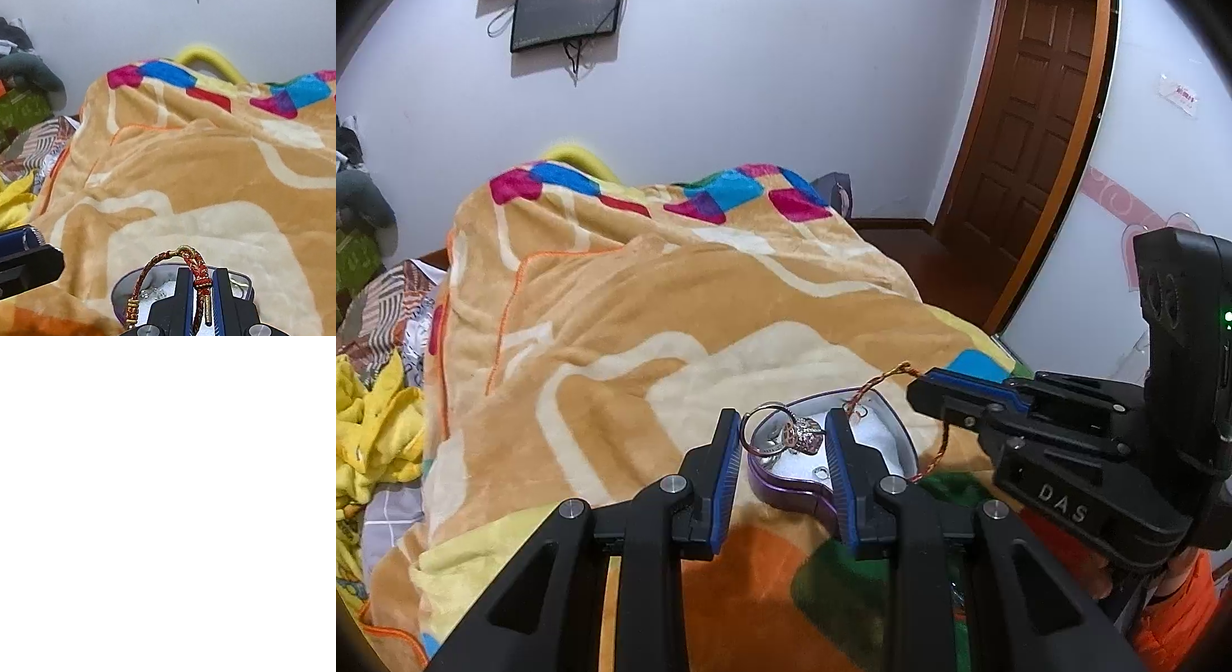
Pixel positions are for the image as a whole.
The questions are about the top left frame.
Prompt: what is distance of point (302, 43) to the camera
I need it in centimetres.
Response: 117.6

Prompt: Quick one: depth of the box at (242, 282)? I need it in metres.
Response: 0.175

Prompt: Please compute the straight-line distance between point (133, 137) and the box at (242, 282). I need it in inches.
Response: 16.4

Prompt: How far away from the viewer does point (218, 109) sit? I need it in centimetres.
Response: 55.2

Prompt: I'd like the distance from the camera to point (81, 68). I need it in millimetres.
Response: 1620

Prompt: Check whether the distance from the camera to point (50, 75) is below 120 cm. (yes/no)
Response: No.

